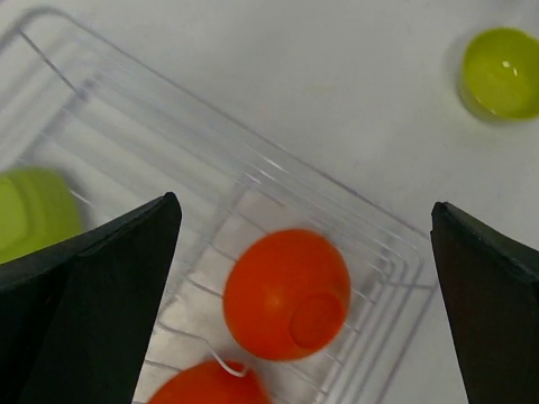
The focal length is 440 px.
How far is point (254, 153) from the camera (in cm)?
46.3
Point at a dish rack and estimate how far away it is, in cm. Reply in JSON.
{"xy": [62, 101], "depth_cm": 45.1}
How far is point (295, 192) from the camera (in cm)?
45.6
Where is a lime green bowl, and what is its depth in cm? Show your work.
Location: (509, 73)
Edge pixels: (509, 28), (509, 119)
Size in pixels = 119 - 28 = 91 px
True size ≈ 10.3 cm
Depth = focal length * true size / size in pixels = 440 * 10.3 / 91 = 49.8 cm
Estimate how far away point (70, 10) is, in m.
0.482
